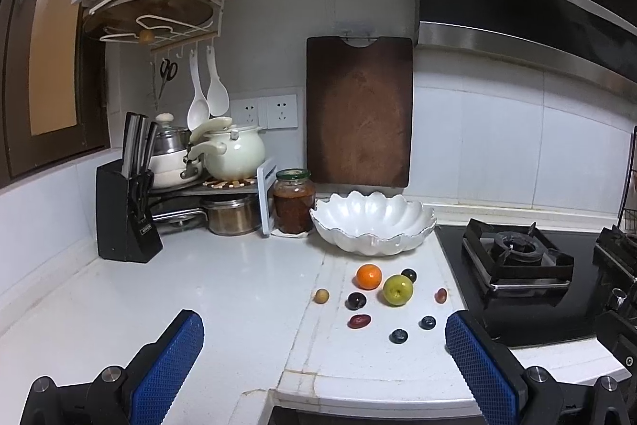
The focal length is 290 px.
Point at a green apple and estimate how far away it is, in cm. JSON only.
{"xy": [398, 288], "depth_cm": 43.8}
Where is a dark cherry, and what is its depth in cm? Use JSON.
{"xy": [357, 320], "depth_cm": 40.7}
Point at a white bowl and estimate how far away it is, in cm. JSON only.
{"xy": [376, 223], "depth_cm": 74.5}
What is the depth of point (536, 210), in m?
0.721
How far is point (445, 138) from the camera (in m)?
0.708
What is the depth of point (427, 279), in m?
0.518
